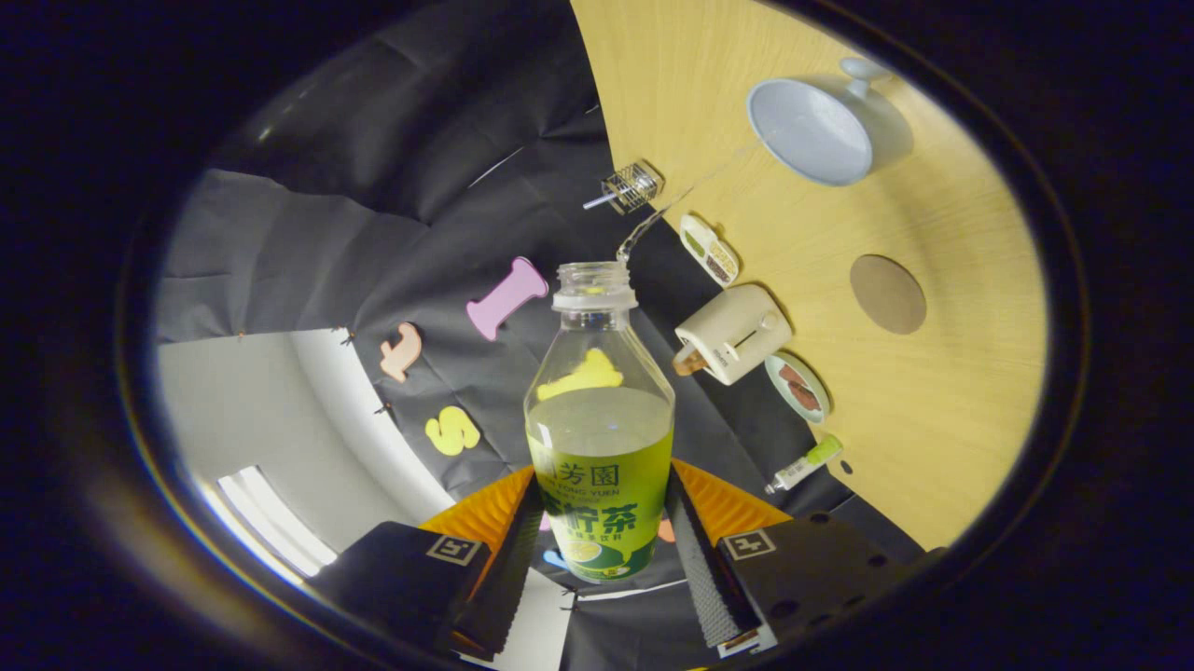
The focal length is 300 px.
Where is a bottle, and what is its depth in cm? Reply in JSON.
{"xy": [599, 406], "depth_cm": 9.4}
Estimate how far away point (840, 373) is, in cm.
46.9
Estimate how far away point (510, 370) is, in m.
0.918
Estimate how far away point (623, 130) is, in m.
0.483
